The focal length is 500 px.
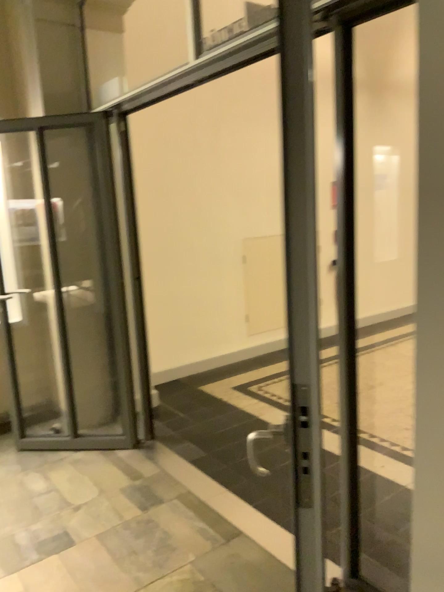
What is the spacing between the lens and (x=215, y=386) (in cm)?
427

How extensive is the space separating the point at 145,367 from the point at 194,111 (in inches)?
95.5

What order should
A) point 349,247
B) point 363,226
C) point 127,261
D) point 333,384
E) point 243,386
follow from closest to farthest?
point 349,247 < point 363,226 < point 333,384 < point 127,261 < point 243,386

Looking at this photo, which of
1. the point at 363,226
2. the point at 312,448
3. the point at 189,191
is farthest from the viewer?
the point at 189,191

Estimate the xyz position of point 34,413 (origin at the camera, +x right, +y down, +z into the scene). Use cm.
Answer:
(-140, 94, 375)

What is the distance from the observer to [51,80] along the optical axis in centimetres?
326

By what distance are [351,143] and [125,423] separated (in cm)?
271

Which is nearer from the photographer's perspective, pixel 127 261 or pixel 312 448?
pixel 312 448

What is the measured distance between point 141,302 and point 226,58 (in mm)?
1735

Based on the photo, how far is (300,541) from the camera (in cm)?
116

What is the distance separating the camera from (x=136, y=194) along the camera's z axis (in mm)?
4211

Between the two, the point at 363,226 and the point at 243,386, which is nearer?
the point at 363,226

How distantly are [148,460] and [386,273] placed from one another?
2062mm

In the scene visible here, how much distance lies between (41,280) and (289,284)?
3.20 m

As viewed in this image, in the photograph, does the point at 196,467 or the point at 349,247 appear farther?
the point at 196,467

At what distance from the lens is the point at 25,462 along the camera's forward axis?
3152 mm

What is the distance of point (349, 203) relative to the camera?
0.98 metres

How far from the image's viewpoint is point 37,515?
2.59 m

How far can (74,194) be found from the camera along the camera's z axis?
11.0 ft

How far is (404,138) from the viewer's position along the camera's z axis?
1542mm

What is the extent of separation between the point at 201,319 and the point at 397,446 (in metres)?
3.16

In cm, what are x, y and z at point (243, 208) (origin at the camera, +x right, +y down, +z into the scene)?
(22, -81, 492)

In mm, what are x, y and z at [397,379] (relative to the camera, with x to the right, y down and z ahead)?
(586, 298, 1648)
